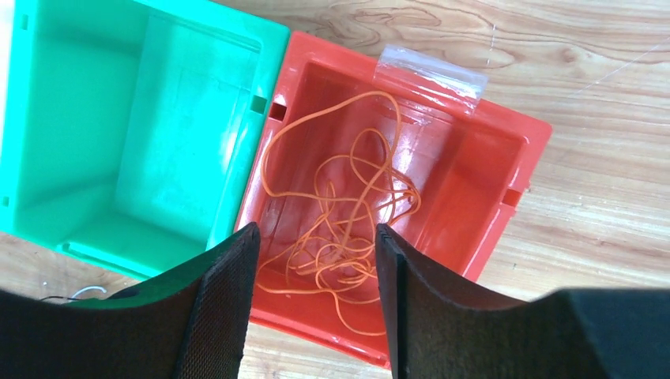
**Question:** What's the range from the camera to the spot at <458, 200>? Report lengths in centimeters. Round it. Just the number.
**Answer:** 19

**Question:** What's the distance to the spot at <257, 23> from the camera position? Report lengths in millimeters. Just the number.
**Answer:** 143

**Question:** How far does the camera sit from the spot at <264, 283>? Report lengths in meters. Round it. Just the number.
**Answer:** 0.23

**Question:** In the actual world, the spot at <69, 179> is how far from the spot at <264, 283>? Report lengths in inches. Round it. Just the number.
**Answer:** 5

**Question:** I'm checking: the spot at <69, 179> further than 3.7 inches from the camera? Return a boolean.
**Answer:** True

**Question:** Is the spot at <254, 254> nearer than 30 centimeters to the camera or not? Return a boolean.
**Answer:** True

